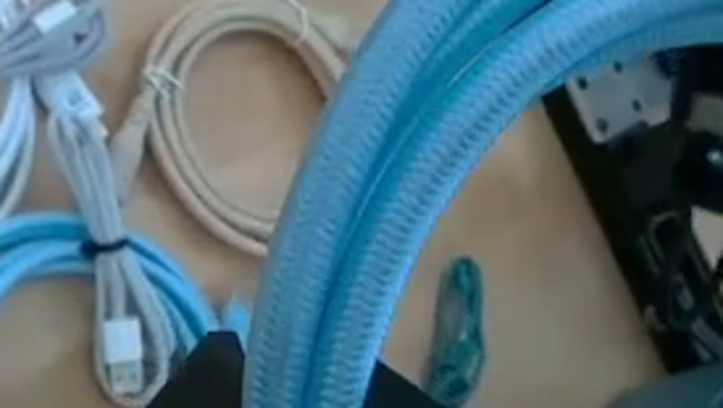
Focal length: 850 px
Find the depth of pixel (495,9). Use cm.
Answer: 9.1 cm, roughly.
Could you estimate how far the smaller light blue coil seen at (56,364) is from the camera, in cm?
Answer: 31.2 cm from the camera.
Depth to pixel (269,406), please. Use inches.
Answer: Somewhere near 3.2 in.
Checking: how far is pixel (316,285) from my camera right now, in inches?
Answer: Its depth is about 3.2 in.
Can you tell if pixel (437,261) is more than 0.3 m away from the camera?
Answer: yes
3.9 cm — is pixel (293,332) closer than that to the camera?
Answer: no
